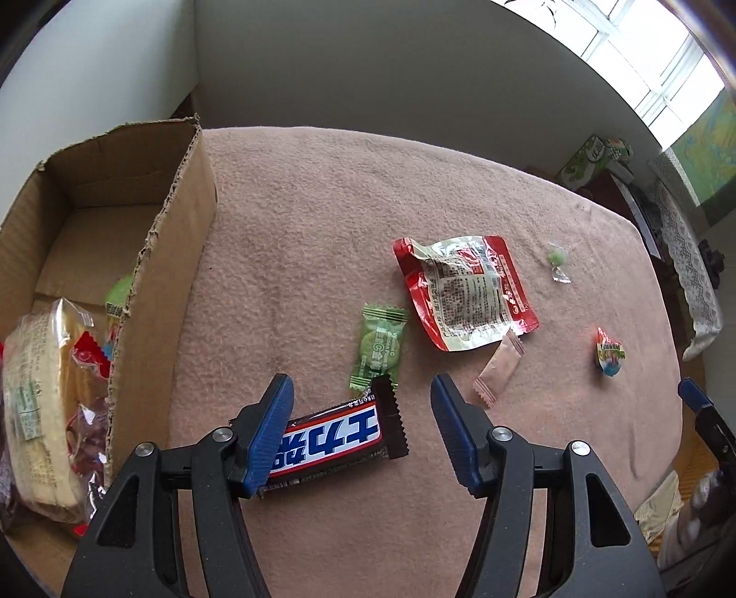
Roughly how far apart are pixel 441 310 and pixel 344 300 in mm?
56

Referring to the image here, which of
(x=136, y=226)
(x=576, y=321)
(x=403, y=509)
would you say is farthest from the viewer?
(x=576, y=321)

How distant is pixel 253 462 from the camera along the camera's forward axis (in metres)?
0.069

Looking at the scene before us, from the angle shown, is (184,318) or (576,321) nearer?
(184,318)

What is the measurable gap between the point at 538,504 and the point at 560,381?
0.303 ft

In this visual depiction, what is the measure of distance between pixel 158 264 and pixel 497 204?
249 mm

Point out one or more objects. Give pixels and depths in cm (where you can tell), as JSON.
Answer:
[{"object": "table", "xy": [299, 207], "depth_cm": 17.1}, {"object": "chocolate bar", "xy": [331, 437], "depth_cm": 11.1}, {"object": "bread pack", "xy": [42, 405]}, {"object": "cardboard box", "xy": [161, 285], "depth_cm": 9.3}, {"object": "red pouch", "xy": [465, 295], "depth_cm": 15.9}, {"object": "green candy", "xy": [380, 345], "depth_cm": 14.6}]

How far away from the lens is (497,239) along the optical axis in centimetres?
19.6

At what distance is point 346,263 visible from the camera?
0.539 ft

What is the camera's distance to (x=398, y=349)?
0.482 ft

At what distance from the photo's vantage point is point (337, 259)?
164 mm

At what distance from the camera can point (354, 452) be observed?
110 millimetres

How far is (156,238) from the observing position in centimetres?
8.1

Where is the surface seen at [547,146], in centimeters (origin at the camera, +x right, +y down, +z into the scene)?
(58.1, -50.2, 64.4)

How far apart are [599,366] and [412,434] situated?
7.54 inches

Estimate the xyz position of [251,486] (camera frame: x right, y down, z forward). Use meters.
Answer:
(-0.032, 0.051, 0.064)

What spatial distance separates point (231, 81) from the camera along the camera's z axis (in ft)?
1.452

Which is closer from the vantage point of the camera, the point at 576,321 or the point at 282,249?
the point at 282,249
